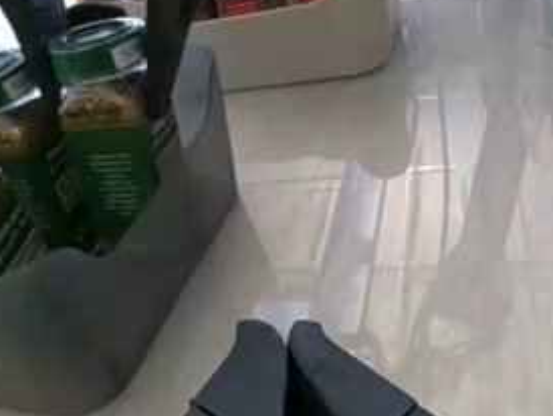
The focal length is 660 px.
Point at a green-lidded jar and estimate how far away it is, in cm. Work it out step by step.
Pixel: (120, 142)
Endpoints: (85, 24), (143, 207)
Size in the image = √((143 − 85)² + (207 − 24)²) = 192 px
Real size ≈ 9.0 cm
Distance = focal length × real size ÷ size in the image = 660 × 9.0 ÷ 192 = 30.9 cm
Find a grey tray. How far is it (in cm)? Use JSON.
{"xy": [65, 318], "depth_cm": 26.7}
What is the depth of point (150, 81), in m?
0.297
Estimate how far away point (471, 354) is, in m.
0.287
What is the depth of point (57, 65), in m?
0.300
